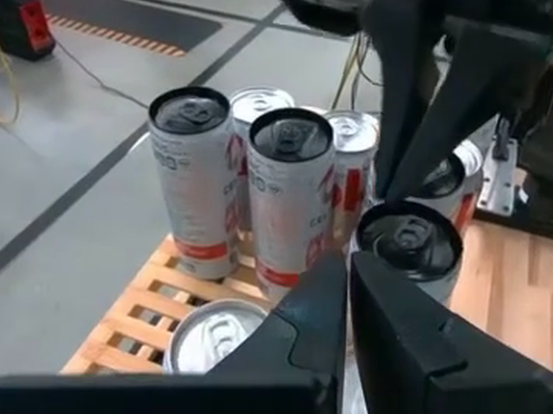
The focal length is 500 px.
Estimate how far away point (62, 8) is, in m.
3.128
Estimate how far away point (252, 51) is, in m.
2.808
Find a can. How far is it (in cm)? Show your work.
Pixel: (291, 195)
Edges: (251, 203), (332, 203)
Span in pixels = 332 − 251 = 81 px
Physical span ≈ 5.6 cm
Depth = focal length × physical span / span in pixels = 500 × 5.6 / 81 = 34.6 cm
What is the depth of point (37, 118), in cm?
227.7
